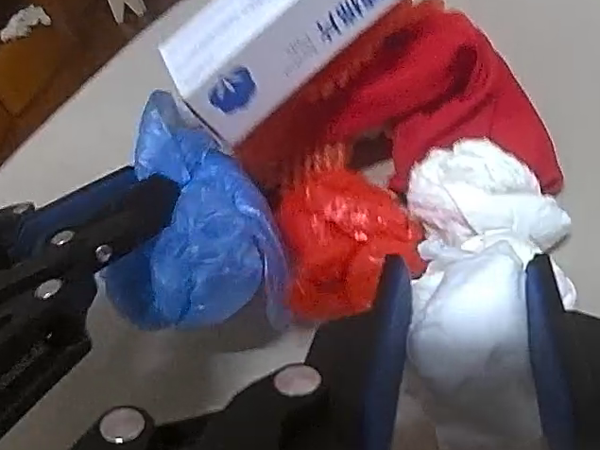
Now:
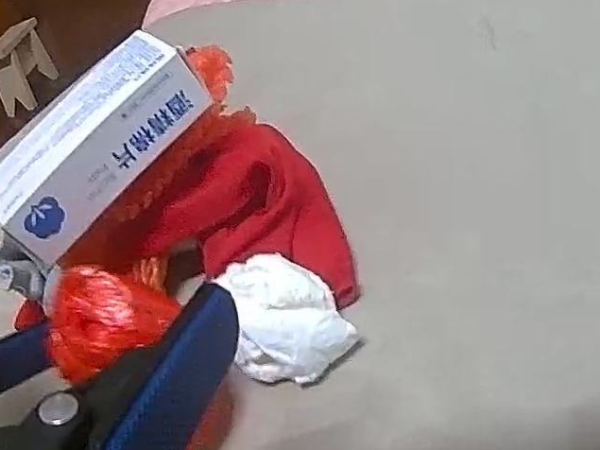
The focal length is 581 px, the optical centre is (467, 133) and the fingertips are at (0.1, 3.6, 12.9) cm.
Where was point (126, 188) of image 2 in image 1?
[325, 64]
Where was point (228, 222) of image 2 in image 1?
[425, 107]
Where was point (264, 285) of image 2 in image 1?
[484, 169]
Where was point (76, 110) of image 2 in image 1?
out of view
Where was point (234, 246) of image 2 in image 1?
[434, 131]
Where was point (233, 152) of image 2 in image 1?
[432, 36]
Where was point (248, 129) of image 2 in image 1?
[439, 17]
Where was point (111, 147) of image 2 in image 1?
[316, 16]
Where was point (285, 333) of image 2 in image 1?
[507, 218]
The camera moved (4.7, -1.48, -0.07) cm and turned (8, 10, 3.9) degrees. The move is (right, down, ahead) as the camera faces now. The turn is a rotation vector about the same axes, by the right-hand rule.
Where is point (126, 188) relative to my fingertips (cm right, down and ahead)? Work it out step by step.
Same point in image 1: (325, 64)
Lens distortion: too large to triangulate
Depth: about 21.0 cm
Right of the camera: about -14.2 cm
Down from the camera: about 2.3 cm
Offset = (right, down, depth) - fingertips = (-14.2, 2.3, 21.0) - (0.1, 3.6, 12.9) = (-14.3, -1.3, 8.1) cm
Between the fingers? no
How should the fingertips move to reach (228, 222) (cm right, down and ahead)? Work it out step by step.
Same point in image 1: (425, 107)
Lens distortion: too large to triangulate
Depth: about 24.4 cm
Right of the camera: about -10.8 cm
Down from the camera: about 4.0 cm
Offset = (right, down, depth) - fingertips = (-10.8, 4.0, 24.4) - (0.1, 3.6, 12.9) = (-10.9, 0.4, 11.5) cm
Between the fingers? no
